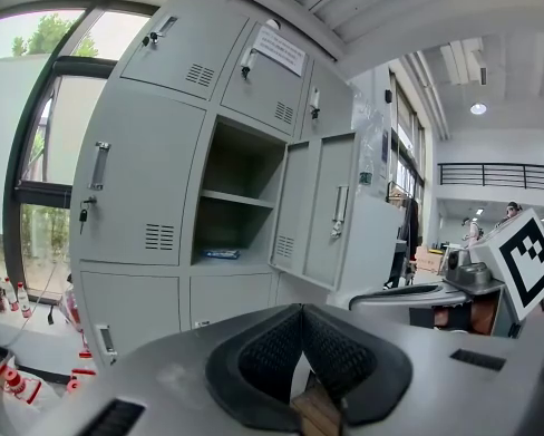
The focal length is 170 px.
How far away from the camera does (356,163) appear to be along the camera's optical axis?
36.6 cm

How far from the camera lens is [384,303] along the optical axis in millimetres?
113

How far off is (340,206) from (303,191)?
125 mm

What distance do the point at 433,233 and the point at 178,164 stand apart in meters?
6.455

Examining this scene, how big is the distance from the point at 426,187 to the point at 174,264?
6.423m

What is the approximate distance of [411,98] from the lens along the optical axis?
10.562 feet

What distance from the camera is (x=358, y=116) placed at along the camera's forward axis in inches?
29.82

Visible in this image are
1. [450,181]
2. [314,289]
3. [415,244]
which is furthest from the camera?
[450,181]

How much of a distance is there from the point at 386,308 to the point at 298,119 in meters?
0.625

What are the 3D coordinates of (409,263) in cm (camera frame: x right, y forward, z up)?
(205.4, 198.2, -69.5)

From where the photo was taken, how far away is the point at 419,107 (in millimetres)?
3369

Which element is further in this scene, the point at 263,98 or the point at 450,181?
the point at 450,181

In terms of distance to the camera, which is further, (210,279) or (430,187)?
(430,187)

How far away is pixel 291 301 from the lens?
61.1 centimetres

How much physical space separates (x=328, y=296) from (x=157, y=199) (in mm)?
767

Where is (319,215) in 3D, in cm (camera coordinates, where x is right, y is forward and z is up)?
(12.8, 44.2, 0.6)

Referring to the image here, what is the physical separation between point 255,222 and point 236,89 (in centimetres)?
49.3

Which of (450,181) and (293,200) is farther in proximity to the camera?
(450,181)

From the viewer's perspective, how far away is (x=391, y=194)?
2.022 metres

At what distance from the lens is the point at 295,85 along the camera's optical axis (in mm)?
536

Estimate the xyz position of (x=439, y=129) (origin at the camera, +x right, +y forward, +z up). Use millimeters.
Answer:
(5843, 3860, 3278)

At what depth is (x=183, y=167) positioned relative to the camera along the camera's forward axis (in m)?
0.398

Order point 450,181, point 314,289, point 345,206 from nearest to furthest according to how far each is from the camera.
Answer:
point 345,206
point 314,289
point 450,181
